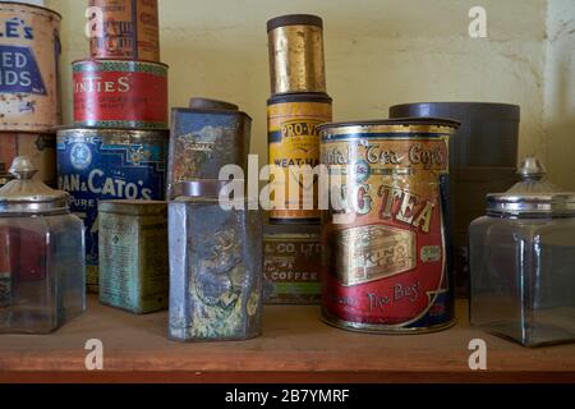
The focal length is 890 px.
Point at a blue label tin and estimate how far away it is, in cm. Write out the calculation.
Pixel: (109, 175)
Edges: (86, 281), (132, 131)
Size in the image = √((132 - 86)² + (281 - 131)²) = 157 px
Physical size ≈ 18.5 cm
Depth = focal length × physical size / size in the image = 890 × 18.5 / 157 = 104.9 cm
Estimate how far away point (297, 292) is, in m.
1.022
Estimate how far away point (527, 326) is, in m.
0.865
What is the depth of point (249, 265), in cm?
87.3
